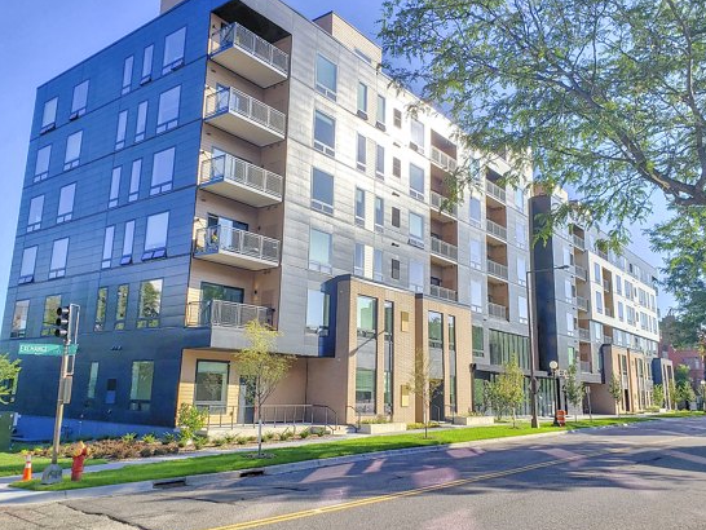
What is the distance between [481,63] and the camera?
1537cm

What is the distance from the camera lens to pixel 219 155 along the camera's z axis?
26.7m

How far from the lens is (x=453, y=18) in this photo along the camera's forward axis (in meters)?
14.9

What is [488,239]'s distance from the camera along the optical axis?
4599 centimetres

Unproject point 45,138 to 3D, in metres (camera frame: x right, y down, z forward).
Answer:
(-19.23, -7.90, 36.09)

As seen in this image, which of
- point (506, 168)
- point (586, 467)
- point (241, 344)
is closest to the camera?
point (586, 467)

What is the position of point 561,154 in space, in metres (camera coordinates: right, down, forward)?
(5.60, -2.97, 15.40)

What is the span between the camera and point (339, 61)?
107 feet

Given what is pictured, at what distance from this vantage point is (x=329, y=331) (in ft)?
96.5

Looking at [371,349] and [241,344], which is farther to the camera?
[371,349]

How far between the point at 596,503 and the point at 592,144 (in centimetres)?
930

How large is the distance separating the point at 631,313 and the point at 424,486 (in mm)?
68161

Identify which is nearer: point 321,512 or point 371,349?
point 321,512

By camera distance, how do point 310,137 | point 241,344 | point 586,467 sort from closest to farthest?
point 586,467 → point 241,344 → point 310,137

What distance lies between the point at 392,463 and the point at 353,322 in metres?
12.7

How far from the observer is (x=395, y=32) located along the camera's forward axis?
15.3 metres

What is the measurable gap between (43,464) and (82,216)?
18.2m

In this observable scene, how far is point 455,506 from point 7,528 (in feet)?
24.1

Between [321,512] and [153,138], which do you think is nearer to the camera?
[321,512]

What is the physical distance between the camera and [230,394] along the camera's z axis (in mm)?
26043

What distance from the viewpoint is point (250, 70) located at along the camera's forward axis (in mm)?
28655

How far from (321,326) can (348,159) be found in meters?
9.62

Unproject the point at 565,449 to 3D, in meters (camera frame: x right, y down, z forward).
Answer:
(7.83, 6.78, 21.31)
